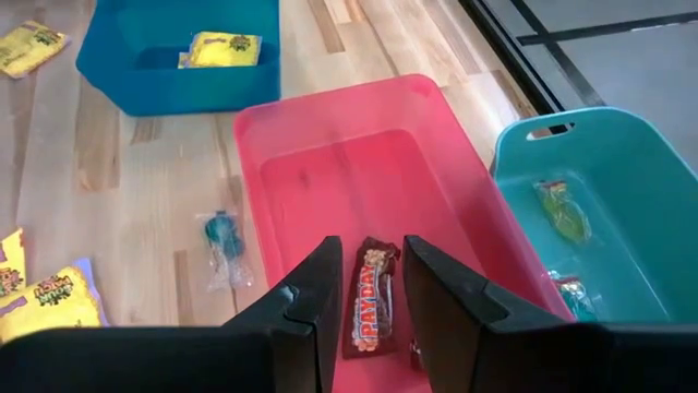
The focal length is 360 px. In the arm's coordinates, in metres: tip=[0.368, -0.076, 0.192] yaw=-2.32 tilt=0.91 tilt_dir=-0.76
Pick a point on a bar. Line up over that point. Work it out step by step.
Bar: pixel (369, 306)
Where the gripper would land: (359, 349)
Gap right in the picture ≈ 0.007 m
Gap up in the picture ≈ 0.029 m
Picture right, in the arm's axes = (cos(yaw), sin(yaw)) = (cos(-2.32), sin(-2.32)) = (-0.681, -0.732)
Picture up, in the arm's axes = (-sin(yaw), cos(yaw)) = (0.732, -0.681)
Move = gap right * picture right + gap up * picture up = 0.007 * (-0.681, -0.732) + 0.029 * (0.732, -0.681) = (0.016, -0.025) m
New position = tip + move = (0.368, -0.076) + (0.016, -0.025) = (0.384, -0.101) m
Length of the move = sqrt(0.016^2 + (-0.025)^2) = 0.030 m
Lined up to begin with (within 0.02 m)? 0.030 >= 0.02, so no
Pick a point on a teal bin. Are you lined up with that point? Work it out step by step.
Teal bin: pixel (644, 164)
Where the gripper would land: (359, 349)
Gap right in the picture ≈ 0.246 m
Gap up in the picture ≈ 0.140 m
Picture right, in the arm's axes = (cos(yaw), sin(yaw)) = (cos(-2.32), sin(-2.32)) = (-0.681, -0.732)
Picture up, in the arm's axes = (-sin(yaw), cos(yaw)) = (0.732, -0.681)
Move = gap right * picture right + gap up * picture up = 0.246 * (-0.681, -0.732) + 0.140 * (0.732, -0.681) = (-0.065, -0.275) m
New position = tip + move = (0.368, -0.076) + (-0.065, -0.275) = (0.303, -0.351) m
Length of the move = sqrt((-0.065)^2 + (-0.275)^2) = 0.283 m
Lined up (within 0.02 m)? 0.283 >= 0.02, so no
